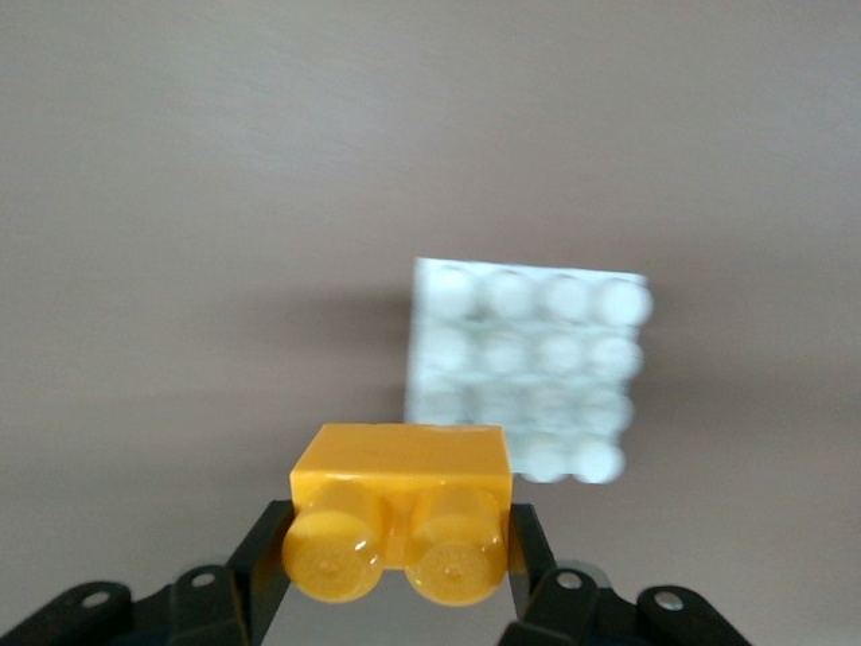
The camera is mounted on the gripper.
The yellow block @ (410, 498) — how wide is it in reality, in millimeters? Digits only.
58

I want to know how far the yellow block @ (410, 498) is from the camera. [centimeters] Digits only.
14.6

